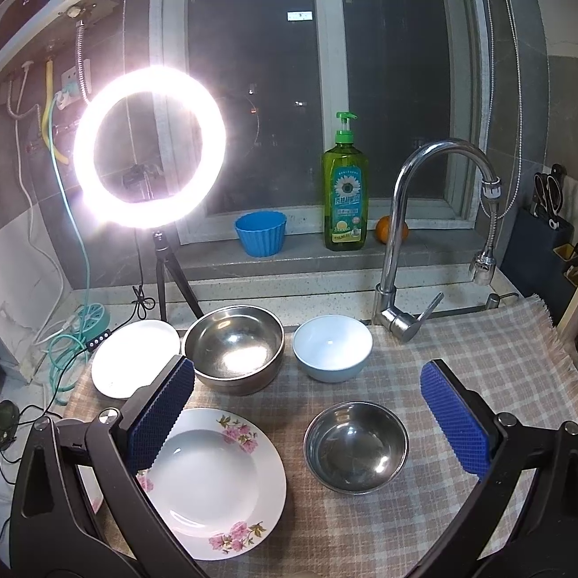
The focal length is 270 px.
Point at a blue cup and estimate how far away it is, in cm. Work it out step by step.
Position in the image: (260, 231)
Edges: (236, 234), (285, 234)
Size in the image = 285 - 236 = 49 px
True size ≈ 10.2 cm
Distance = focal length × true size / size in the image = 270 × 10.2 / 49 = 56.2 cm
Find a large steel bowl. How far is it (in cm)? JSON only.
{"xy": [235, 345], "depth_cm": 40.1}
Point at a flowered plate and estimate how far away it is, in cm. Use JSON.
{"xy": [215, 480], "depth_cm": 24.9}
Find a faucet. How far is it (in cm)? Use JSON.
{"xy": [391, 255], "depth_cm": 39.1}
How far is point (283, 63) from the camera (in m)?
0.45
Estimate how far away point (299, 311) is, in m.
0.56
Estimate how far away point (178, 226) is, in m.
0.62
